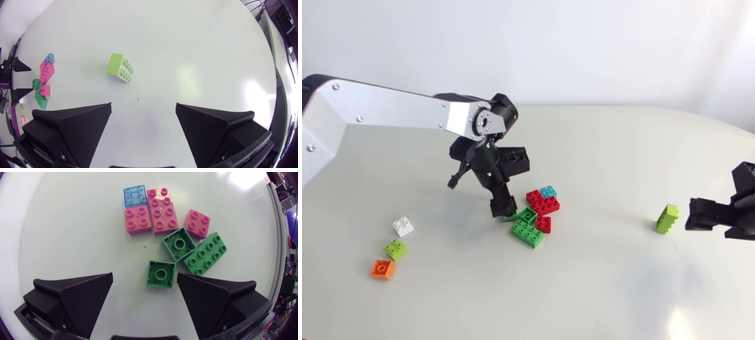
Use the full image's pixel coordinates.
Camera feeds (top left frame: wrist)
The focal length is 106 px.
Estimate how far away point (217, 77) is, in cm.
18.6
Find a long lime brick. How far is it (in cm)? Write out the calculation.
Pixel: (121, 67)
Opposite edges: (116, 77), (125, 58)
Size in the image = sqrt((125 - 116)**2 + (77 - 58)**2) = 21 px
Actual size ~ 2.9 cm
Distance = focal length * actual size / size in the image = 106 * 2.9 / 21 = 14.6 cm
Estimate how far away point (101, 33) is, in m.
0.23
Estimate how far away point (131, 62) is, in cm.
20.6
